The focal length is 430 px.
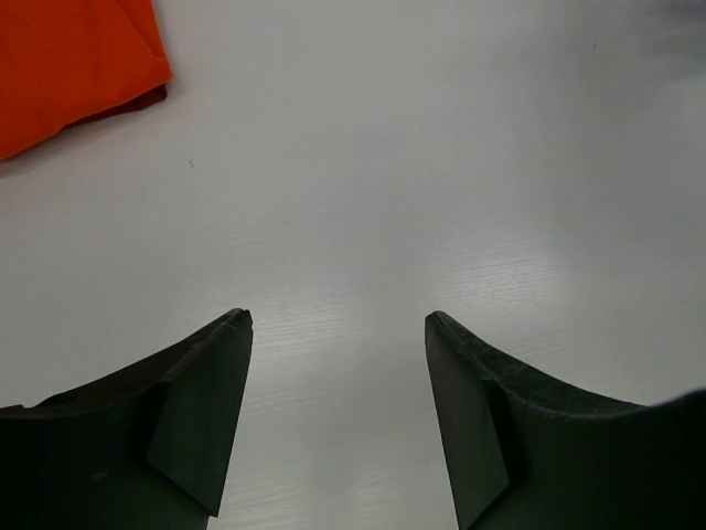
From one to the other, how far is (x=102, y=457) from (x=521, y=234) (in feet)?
1.11

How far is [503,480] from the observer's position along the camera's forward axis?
0.242ft

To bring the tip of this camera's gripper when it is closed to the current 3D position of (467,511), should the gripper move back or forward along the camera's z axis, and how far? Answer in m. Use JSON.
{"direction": "back", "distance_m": 0.051}

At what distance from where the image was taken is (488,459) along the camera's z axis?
0.08 meters

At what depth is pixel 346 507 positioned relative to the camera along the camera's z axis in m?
0.31

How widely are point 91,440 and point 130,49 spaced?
0.38m

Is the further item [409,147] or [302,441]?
[409,147]

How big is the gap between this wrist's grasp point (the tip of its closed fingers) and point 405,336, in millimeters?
193

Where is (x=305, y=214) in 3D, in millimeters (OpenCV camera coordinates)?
(-41, -46, 350)

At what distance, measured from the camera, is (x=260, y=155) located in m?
0.36

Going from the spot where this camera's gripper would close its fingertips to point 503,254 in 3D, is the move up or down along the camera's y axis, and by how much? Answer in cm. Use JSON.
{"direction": "up", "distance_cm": 3.0}

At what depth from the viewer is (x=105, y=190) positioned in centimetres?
35.2

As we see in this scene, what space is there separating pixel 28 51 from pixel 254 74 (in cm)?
17.4

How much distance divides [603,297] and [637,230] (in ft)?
0.21

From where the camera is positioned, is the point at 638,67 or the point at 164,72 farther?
the point at 638,67

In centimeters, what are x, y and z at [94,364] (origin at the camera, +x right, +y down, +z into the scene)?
(-20.1, 7.2, 32.8)

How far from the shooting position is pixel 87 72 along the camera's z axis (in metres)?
0.34

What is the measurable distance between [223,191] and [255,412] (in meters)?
0.18

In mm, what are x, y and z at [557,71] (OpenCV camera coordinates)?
(176, -175, 373)

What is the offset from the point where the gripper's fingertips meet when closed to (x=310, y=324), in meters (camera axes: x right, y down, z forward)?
(-0.030, 0.025, 0.186)

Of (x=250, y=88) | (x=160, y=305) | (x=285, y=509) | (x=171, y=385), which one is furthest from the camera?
(x=250, y=88)

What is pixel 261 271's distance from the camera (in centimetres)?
34.2

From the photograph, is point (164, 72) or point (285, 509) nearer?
point (285, 509)

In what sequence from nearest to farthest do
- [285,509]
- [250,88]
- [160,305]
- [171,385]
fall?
[171,385] → [285,509] → [160,305] → [250,88]

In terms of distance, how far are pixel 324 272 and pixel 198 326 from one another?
10.7 centimetres

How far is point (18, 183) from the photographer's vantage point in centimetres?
35.3

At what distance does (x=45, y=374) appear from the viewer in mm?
326
